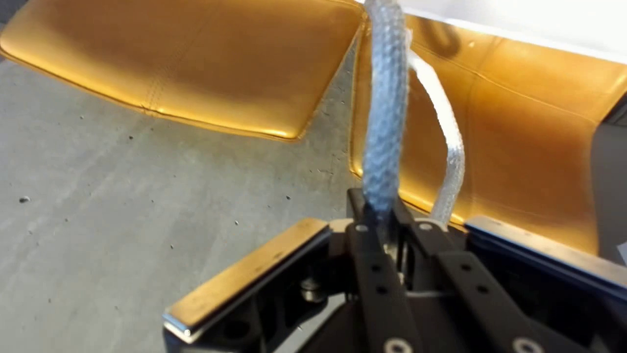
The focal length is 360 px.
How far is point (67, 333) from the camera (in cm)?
34.2
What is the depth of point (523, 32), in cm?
38.5
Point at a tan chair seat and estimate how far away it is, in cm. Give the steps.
Position in the image: (221, 65)
Endpoints: (38, 69), (336, 69)
Size in the image = 336 - 38 = 298 px
Real size ~ 33.6 cm
Distance = focal length * real size / size in the image = 360 * 33.6 / 298 = 40.6 cm
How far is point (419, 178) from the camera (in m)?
0.45
